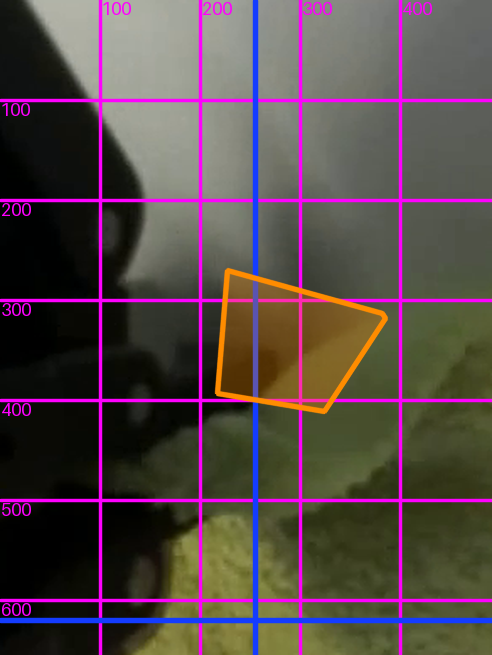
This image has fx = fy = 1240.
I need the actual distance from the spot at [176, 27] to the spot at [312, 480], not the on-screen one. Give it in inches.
2.7 inches
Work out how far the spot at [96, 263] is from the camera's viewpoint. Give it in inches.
4.7 inches
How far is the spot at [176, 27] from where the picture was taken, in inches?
6.9 inches
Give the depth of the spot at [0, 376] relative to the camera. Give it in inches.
3.9 inches
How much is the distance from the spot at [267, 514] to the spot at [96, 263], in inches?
2.0 inches
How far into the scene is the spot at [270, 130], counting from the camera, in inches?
6.8 inches
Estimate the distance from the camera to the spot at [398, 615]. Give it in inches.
6.7 inches
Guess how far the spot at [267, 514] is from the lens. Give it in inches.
6.2 inches
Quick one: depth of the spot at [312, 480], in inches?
6.1 inches
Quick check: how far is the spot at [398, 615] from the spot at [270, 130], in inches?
2.7 inches
